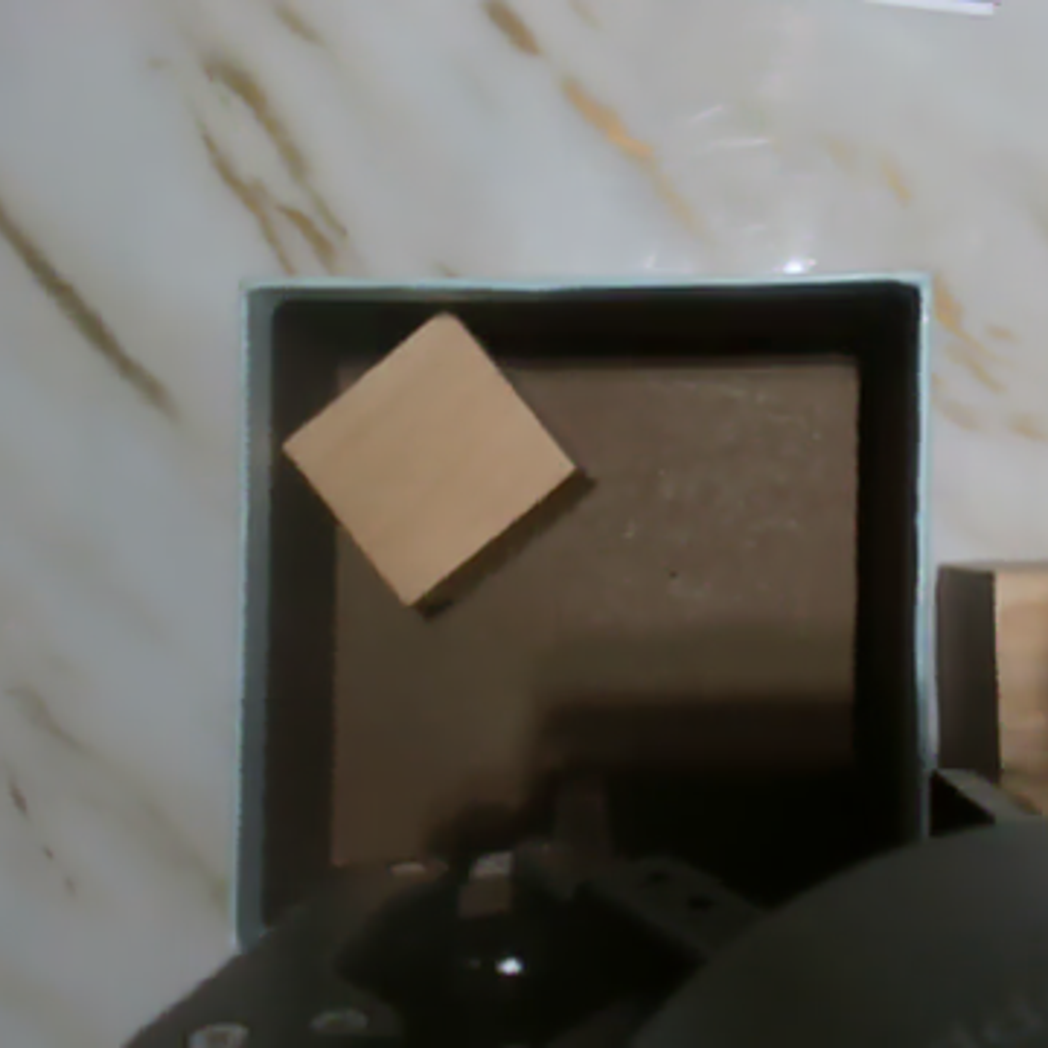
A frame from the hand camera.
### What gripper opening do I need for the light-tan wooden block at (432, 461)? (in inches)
Probably around 1.9 in.

